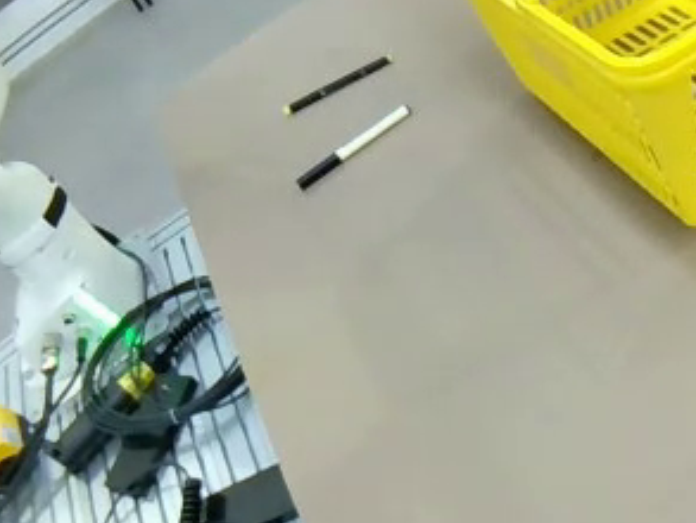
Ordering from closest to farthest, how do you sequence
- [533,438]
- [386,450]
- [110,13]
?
[533,438], [386,450], [110,13]

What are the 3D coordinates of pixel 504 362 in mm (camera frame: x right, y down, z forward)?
(113, 73, 614)

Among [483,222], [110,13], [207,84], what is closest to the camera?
[483,222]

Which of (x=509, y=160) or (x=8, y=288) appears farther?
(x=8, y=288)

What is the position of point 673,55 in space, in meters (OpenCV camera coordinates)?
(0.179, -0.119, 0.453)

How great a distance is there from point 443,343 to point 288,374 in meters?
0.137

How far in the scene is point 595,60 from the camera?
49.1 cm

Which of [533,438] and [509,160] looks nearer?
[533,438]

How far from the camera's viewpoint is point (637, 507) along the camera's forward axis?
49.2cm

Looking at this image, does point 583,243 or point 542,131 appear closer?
point 583,243

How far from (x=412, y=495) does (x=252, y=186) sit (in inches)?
17.38

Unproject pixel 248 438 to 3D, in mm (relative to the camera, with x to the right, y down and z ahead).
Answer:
(-107, 182, 886)

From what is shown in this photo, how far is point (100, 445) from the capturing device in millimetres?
974

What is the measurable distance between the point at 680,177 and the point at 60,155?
3257 millimetres

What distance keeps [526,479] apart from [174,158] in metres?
0.652

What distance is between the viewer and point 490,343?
63.2 centimetres

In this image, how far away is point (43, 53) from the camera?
4300mm

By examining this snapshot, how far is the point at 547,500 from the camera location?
0.526 m

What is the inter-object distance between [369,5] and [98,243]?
1.504ft

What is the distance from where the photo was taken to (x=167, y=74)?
11.180ft

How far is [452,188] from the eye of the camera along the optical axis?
76.4 cm

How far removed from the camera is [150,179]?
2.924 m

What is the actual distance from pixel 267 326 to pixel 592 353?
30.0cm
